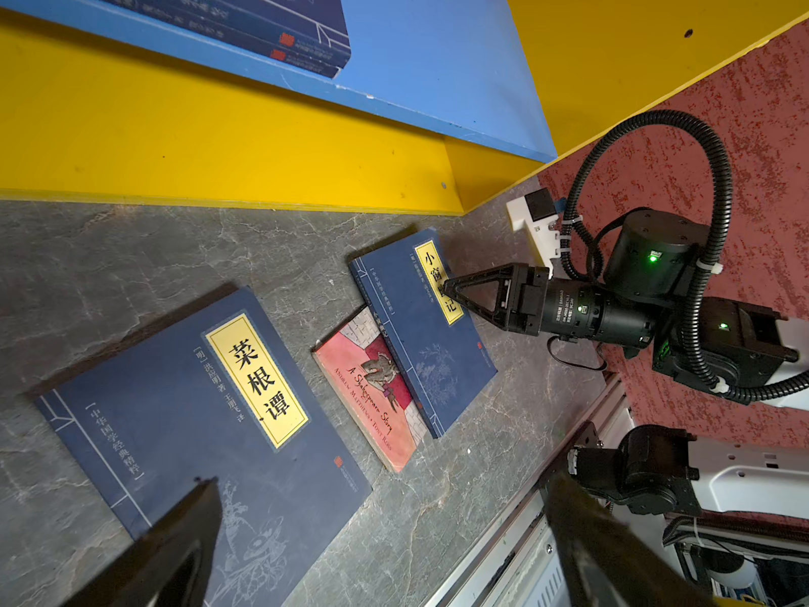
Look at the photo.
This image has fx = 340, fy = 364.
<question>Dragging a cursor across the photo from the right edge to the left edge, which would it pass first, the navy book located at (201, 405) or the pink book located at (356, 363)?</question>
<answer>the pink book</answer>
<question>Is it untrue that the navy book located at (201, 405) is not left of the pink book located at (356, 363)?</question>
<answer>yes</answer>
